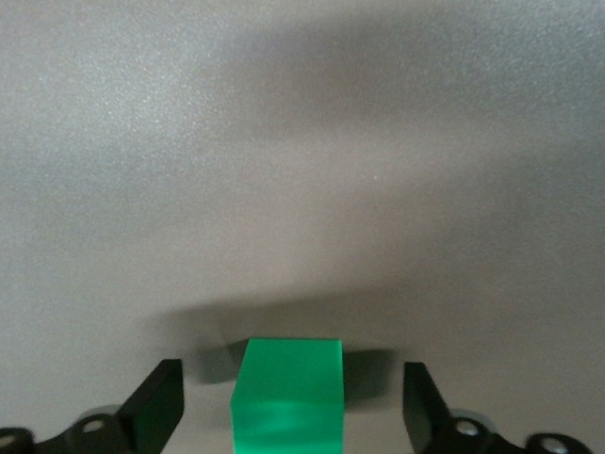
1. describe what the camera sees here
A green block sits between two black gripper fingers at the bottom of the view, above a plain grey surface with soft shadows.
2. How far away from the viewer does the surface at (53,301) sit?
15.1 centimeters
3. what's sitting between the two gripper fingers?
a green block
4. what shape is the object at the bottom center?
a cube or rectangular block
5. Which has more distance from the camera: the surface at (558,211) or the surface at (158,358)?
the surface at (158,358)
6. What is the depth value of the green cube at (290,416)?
12.3 centimeters
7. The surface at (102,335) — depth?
15.4 centimeters
